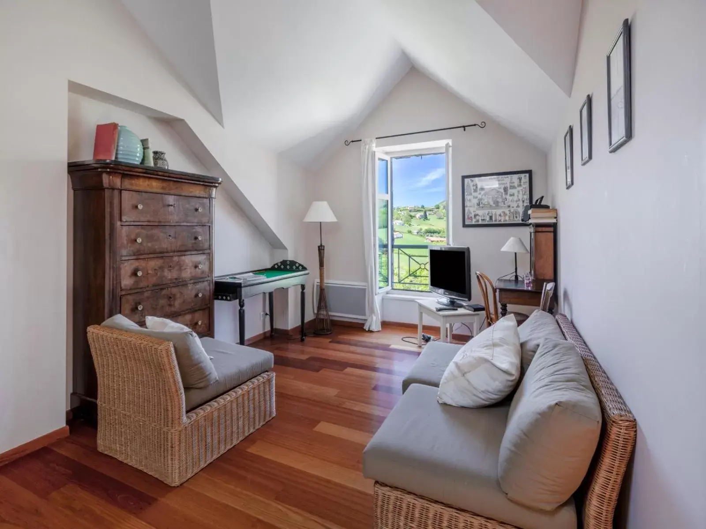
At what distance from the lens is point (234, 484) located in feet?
6.19

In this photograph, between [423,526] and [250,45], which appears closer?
[423,526]

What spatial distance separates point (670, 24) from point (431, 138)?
148 inches

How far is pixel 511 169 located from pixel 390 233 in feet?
5.65

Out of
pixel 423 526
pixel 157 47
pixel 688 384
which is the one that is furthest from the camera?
pixel 157 47

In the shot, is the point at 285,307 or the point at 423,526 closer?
the point at 423,526

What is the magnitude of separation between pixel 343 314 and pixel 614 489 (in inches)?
159

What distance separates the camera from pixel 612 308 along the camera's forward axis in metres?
1.39

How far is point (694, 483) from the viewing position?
0.75 meters

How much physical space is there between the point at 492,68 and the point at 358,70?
1.63 m

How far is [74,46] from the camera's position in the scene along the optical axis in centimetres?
233

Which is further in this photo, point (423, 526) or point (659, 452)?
point (423, 526)

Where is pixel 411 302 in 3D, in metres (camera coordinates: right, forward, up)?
(0.75, 4.86, -0.49)

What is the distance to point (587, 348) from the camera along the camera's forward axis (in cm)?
175

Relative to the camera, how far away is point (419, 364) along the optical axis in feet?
7.68

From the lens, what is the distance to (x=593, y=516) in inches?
43.1

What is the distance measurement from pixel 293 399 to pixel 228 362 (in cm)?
71

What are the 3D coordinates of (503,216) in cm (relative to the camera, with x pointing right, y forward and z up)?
(166, 420, 53)

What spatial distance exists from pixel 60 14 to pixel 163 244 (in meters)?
1.47

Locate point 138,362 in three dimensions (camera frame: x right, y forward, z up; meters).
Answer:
(-1.06, 1.88, -0.48)

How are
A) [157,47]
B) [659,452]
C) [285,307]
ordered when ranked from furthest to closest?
1. [285,307]
2. [157,47]
3. [659,452]

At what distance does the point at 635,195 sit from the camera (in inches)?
43.7

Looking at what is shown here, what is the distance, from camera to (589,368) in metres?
1.49
